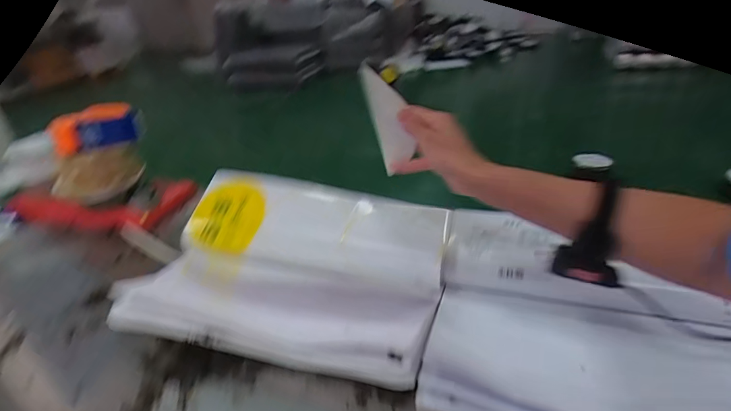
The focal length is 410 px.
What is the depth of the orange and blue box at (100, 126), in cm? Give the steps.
Opposite edges: (50, 137), (140, 116)
Real span ≈ 18.7 cm
Span in pixels = √((140 − 50)² + (137 − 116)²) = 92 px
Depth = focal length × real span ÷ span in pixels = 410 × 18.7 ÷ 92 = 83.3 cm
